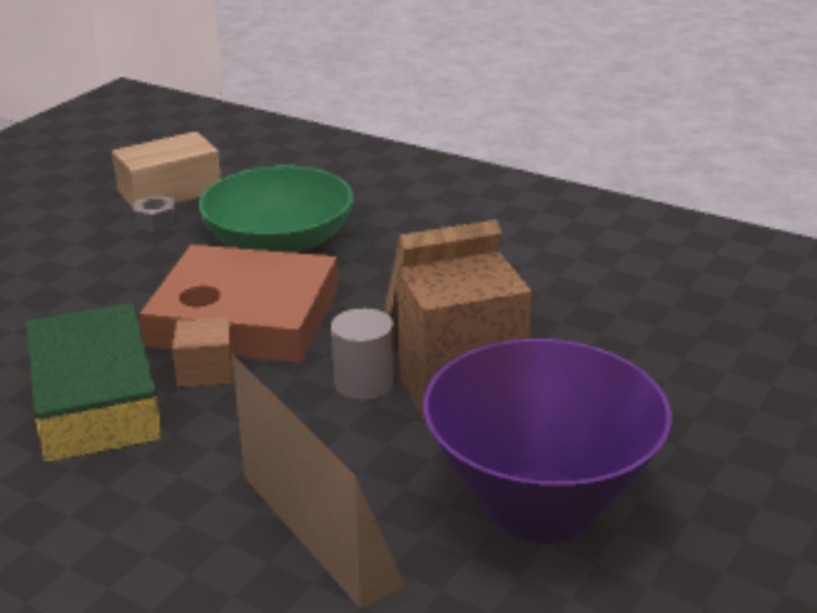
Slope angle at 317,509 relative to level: 90 deg
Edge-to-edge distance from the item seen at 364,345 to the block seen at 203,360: 6.7 cm
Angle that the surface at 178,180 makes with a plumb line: 0 deg
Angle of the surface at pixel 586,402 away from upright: 28 deg
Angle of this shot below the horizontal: 31 deg
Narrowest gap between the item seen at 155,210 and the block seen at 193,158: 1.0 cm
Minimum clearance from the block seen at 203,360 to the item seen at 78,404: 1.7 cm
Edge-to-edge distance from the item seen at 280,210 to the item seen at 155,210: 3.4 cm
